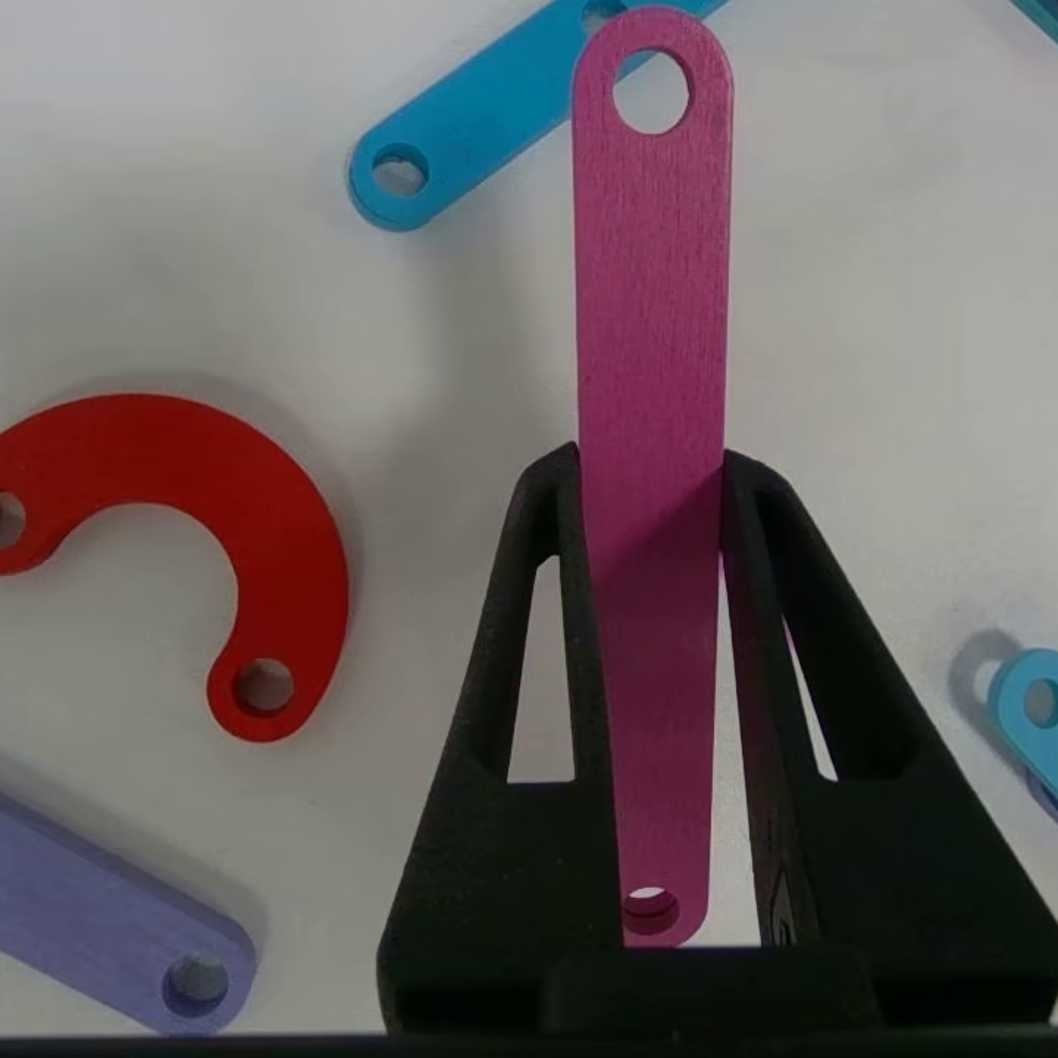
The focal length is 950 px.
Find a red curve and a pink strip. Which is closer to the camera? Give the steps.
Red curve: at (240, 501), depth ≈ 16.0 cm
Pink strip: at (651, 324), depth ≈ 11.3 cm
Comparison: 11.3 < 16.0
Closer: pink strip
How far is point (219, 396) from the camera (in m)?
0.168
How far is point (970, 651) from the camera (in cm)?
19.4
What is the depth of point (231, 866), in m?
0.161
